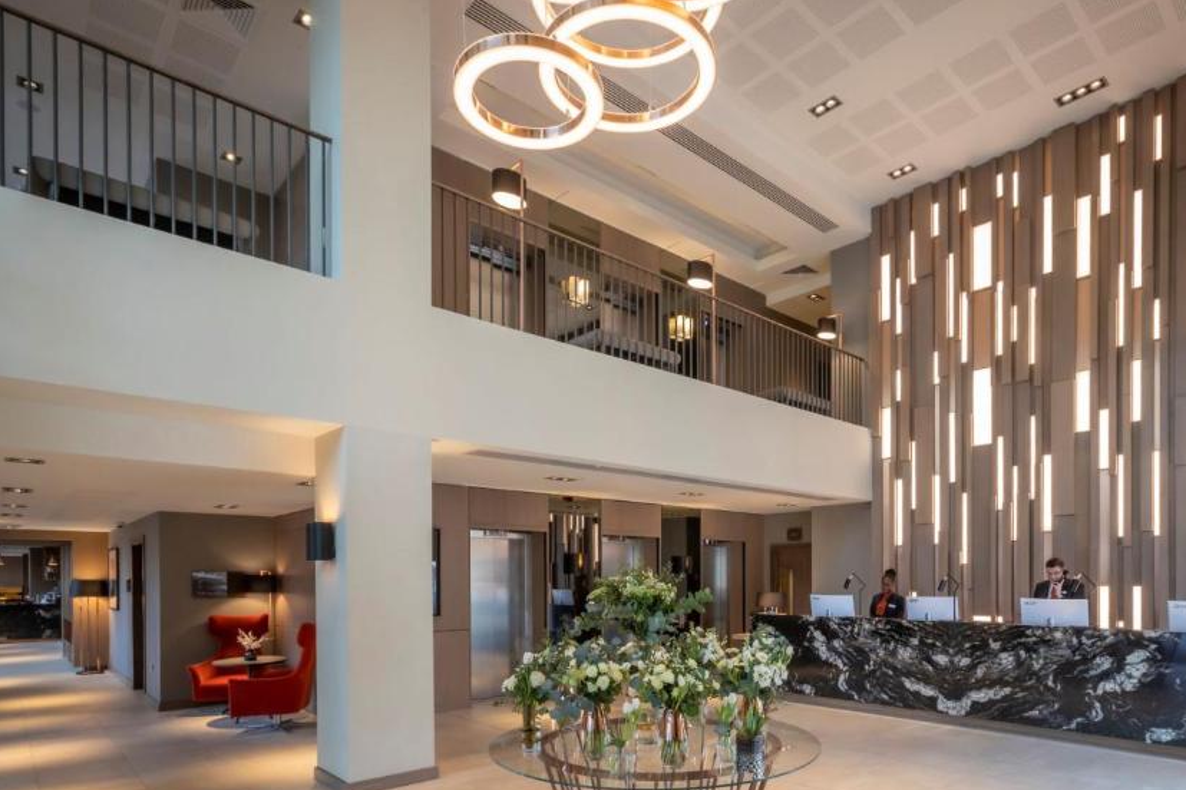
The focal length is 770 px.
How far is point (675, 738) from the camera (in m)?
3.63
